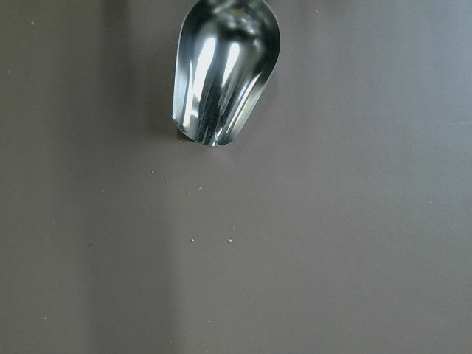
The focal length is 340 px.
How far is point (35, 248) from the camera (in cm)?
35.4
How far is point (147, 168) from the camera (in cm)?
35.9
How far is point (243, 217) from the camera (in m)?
0.362
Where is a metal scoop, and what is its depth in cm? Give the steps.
Position in the image: (230, 37)
Edges: (176, 66), (269, 76)
Apparent size = sqrt((269 - 176)^2 + (76 - 66)^2) = 94 px
Actual size ≈ 9.1 cm
Distance = focal length * actual size / apparent size = 340 * 9.1 / 94 = 32.9 cm
